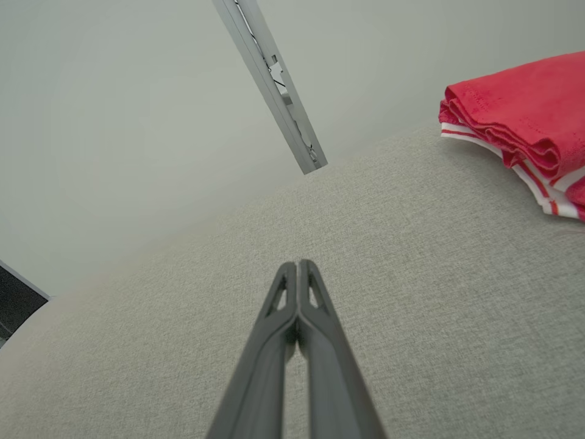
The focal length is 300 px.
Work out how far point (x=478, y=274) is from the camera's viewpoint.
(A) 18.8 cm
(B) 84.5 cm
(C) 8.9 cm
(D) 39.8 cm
(A) 18.8 cm

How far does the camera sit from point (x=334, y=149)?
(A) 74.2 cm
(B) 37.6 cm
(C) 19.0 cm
(A) 74.2 cm

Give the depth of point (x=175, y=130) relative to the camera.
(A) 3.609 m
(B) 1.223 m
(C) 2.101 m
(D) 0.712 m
(D) 0.712 m

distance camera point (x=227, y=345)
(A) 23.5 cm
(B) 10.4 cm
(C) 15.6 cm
(A) 23.5 cm

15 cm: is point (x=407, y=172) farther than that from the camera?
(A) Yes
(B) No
(A) Yes

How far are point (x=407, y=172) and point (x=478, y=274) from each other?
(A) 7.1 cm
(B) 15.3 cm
(B) 15.3 cm

